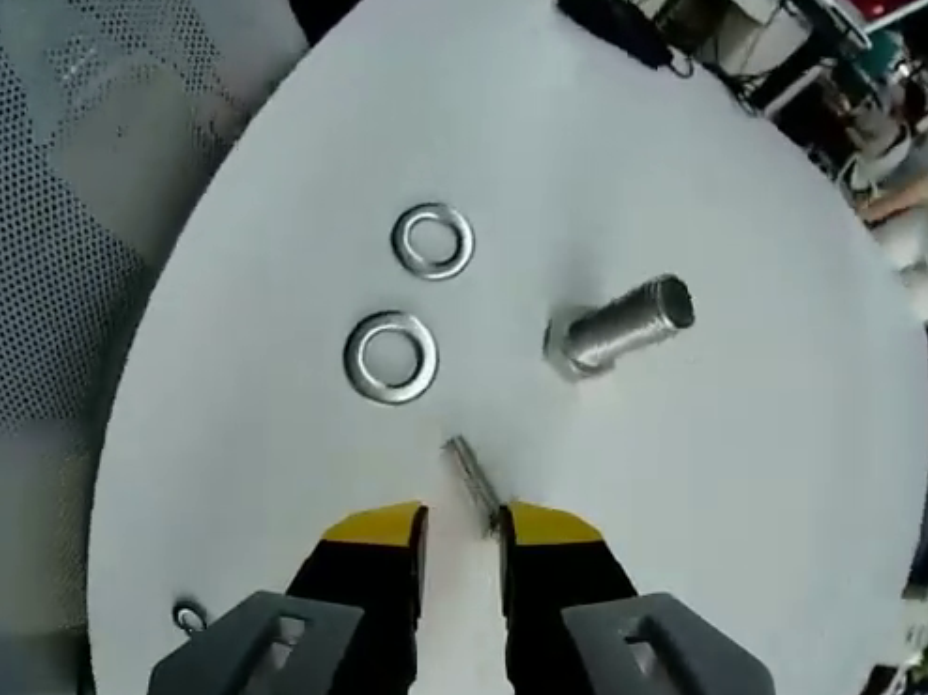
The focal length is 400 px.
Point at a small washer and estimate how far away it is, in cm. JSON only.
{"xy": [393, 320], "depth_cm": 15.7}
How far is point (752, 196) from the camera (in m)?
0.242
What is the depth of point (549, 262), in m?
0.180
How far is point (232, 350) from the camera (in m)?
0.143
